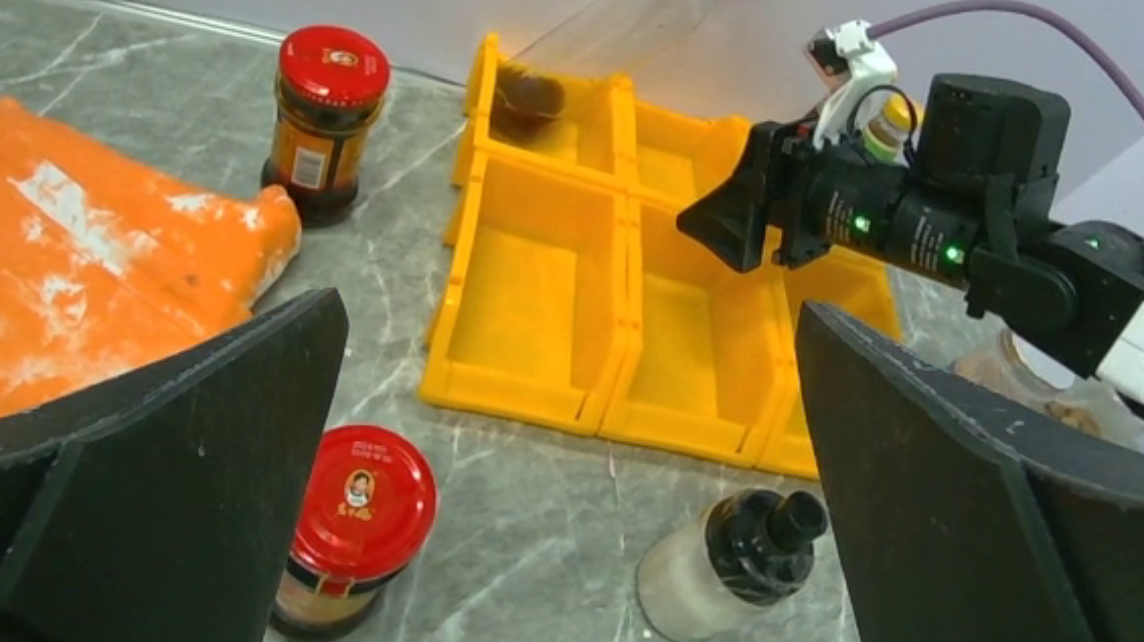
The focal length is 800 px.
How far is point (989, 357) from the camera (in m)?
0.584
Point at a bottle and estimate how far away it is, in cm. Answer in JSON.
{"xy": [713, 578], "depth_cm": 43.4}
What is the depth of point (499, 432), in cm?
52.6
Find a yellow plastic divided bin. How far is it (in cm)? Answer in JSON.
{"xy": [533, 335], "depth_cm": 58.0}
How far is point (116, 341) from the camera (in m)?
0.431
